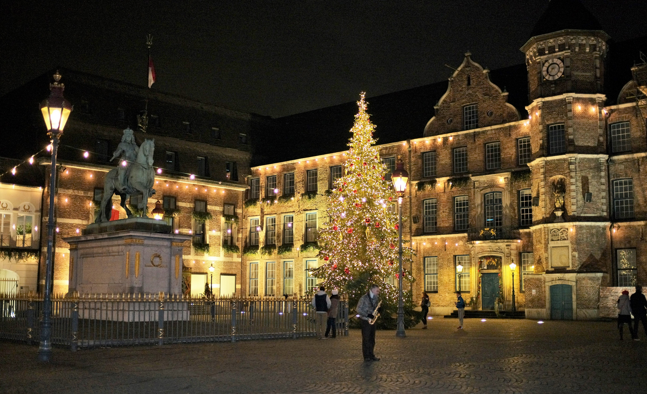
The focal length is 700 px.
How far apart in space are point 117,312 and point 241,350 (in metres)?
2.88

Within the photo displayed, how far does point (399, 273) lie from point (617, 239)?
17.3m

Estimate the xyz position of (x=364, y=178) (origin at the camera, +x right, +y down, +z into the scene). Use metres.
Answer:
(1.77, -0.78, 30.39)

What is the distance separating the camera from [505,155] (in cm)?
3947

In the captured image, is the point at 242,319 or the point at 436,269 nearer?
the point at 242,319

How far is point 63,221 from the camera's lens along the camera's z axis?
129ft

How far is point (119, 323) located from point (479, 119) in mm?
27761

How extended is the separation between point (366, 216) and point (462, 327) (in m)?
6.15

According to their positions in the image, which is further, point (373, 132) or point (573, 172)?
point (373, 132)

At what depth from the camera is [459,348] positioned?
1684cm

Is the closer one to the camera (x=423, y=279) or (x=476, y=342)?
(x=476, y=342)

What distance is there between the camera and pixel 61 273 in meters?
38.4

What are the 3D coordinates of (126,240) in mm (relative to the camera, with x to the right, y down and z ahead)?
(-5558, 1223, 19906)

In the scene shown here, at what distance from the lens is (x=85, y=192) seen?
1593 inches

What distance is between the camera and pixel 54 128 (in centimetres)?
1382

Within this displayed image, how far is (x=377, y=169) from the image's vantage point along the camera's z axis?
101 feet

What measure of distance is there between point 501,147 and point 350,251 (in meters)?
14.3

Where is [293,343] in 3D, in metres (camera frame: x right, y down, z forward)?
(-0.76, 3.76, 18.03)

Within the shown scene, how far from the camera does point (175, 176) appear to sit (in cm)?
4469

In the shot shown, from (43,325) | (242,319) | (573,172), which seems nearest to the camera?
(43,325)

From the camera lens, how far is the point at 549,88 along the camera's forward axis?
119 ft

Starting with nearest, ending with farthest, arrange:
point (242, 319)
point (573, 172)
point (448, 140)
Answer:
point (242, 319)
point (573, 172)
point (448, 140)

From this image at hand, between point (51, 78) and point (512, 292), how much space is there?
28948 millimetres
